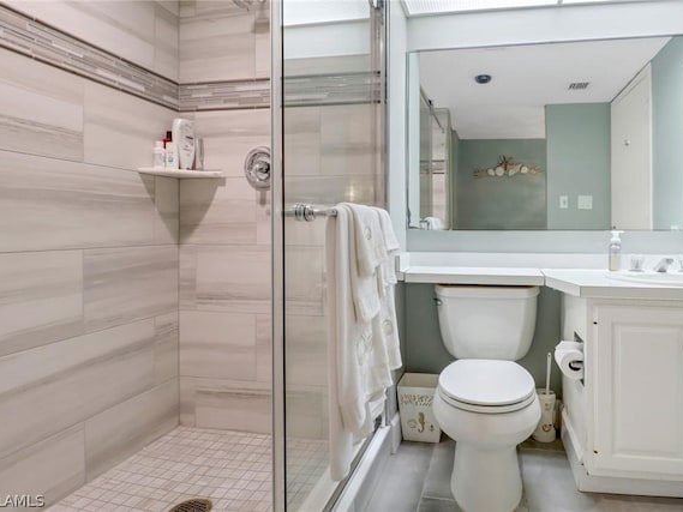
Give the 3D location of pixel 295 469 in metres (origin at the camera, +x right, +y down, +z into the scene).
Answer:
(-0.12, 0.55, 1.25)

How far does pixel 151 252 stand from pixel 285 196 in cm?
143

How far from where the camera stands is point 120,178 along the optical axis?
213 centimetres

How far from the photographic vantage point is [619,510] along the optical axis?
177cm

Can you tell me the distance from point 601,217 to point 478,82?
0.92m

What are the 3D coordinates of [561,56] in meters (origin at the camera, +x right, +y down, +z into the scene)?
(1.09, -0.99, 2.39)

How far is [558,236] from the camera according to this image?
244 centimetres

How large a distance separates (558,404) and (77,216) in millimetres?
2346

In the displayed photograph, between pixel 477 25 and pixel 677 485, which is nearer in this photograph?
pixel 677 485

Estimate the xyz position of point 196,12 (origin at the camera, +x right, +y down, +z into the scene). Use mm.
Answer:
(-748, -1255, 2501)

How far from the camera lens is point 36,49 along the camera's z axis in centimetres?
172

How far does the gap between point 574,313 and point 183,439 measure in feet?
6.33

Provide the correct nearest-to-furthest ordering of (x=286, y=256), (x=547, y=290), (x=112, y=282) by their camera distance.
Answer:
(x=286, y=256)
(x=112, y=282)
(x=547, y=290)

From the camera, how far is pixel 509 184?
247cm

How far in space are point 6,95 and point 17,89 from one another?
0.05 m

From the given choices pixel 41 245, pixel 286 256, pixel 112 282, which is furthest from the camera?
pixel 112 282

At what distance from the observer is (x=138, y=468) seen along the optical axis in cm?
210

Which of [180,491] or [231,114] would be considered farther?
[231,114]

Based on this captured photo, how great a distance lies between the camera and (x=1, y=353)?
5.23 feet

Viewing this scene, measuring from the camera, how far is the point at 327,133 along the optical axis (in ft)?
4.65

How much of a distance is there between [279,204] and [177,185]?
1580mm

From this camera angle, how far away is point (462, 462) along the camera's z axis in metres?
1.82

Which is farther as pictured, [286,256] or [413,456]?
[413,456]
